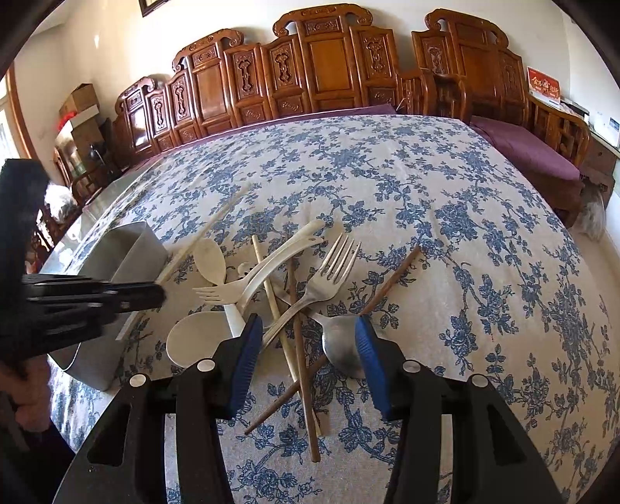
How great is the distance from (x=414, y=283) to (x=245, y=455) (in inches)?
7.26

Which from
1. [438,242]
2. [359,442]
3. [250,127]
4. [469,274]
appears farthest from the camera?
[250,127]

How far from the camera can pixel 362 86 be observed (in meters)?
0.944

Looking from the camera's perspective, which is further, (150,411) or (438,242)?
(438,242)

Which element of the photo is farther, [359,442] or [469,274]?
[469,274]

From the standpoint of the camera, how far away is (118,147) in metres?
1.355

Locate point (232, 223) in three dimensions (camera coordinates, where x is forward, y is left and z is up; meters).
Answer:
(0.293, 0.098, 0.049)

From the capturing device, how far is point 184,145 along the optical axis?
123.7 centimetres

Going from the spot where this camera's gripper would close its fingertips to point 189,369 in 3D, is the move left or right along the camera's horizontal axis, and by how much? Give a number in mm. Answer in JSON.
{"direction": "left", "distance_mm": 43}

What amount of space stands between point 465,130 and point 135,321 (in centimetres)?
71.2

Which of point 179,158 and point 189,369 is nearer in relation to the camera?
point 189,369

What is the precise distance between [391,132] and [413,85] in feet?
1.503

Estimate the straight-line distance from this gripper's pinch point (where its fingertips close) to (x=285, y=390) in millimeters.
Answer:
58

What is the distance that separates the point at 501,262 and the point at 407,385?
0.632 ft

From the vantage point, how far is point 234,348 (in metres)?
0.086

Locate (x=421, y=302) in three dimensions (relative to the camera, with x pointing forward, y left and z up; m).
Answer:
(0.172, -0.089, -0.032)

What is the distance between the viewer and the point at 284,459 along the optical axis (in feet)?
0.371

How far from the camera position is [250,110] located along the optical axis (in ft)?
3.670

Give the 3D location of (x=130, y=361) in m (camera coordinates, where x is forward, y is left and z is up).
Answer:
(0.176, 0.180, -0.102)

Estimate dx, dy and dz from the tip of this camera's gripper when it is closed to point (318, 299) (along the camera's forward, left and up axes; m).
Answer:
(0.055, -0.006, 0.007)

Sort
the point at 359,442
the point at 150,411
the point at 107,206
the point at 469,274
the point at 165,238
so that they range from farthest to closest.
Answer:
the point at 107,206, the point at 165,238, the point at 469,274, the point at 359,442, the point at 150,411

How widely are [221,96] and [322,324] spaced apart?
146.2 centimetres

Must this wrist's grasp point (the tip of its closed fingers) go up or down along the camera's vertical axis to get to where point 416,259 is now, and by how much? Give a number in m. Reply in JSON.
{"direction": "up", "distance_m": 0.038}

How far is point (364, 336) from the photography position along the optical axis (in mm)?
105

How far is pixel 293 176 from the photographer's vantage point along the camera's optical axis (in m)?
0.338

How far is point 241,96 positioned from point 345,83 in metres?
0.576

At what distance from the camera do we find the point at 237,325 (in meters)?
0.170
